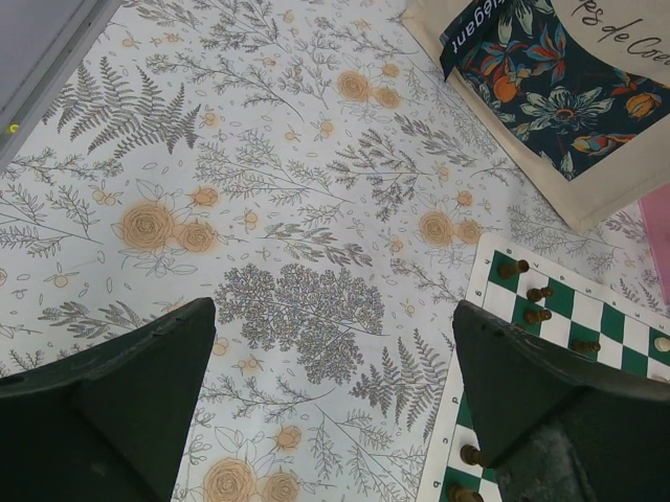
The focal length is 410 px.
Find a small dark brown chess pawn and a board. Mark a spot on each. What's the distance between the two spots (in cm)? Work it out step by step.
Small dark brown chess pawn: at (508, 271), depth ≈ 43.3 cm
Board: at (589, 313), depth ≈ 45.8 cm
Gap in the image plane ≈ 11.5 cm
Depth gap = 45.8 - 43.3 = 2.5 cm
Distance = √(gap in the image plane² + depth gap²) = √(11.5² + 2.5²) = 11.8 cm
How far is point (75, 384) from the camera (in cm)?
7.3
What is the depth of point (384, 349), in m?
0.379
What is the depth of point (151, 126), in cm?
37.4
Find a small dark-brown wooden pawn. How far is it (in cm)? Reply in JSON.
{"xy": [594, 345], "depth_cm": 42.1}
